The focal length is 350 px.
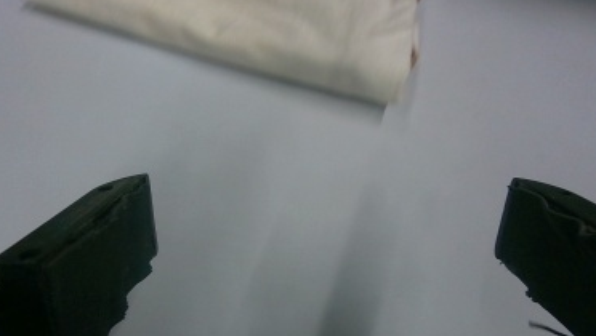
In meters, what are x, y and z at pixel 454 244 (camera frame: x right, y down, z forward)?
(0.070, 0.034, 0.156)

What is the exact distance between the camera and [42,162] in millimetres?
161

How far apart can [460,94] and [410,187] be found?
0.070 metres

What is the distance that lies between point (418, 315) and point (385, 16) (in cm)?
16.7

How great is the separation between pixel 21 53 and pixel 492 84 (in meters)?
0.267

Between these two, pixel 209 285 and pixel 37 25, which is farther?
pixel 37 25

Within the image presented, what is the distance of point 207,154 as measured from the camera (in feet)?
0.551

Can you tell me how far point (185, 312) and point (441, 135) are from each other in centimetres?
14.9

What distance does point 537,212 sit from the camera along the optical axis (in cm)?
7.6

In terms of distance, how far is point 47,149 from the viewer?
0.164 metres

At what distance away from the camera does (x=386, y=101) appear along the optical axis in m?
0.185

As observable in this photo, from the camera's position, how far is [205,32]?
0.208 metres

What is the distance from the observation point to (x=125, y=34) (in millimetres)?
203

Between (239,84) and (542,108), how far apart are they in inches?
6.68

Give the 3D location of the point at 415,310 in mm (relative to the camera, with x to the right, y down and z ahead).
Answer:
(48, 59, 141)

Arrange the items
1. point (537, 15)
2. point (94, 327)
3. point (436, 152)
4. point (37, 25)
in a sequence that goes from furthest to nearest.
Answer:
point (537, 15) → point (37, 25) → point (436, 152) → point (94, 327)

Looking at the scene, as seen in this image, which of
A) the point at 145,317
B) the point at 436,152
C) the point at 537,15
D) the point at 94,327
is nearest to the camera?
the point at 94,327

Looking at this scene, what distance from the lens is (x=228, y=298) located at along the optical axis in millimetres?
137

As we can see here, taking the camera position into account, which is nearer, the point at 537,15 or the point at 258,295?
the point at 258,295

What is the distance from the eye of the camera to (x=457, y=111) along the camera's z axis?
0.192 meters

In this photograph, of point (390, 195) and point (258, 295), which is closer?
point (258, 295)

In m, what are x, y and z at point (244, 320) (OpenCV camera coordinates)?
(-0.021, 0.060, 0.134)

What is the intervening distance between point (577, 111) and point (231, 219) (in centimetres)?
20.0
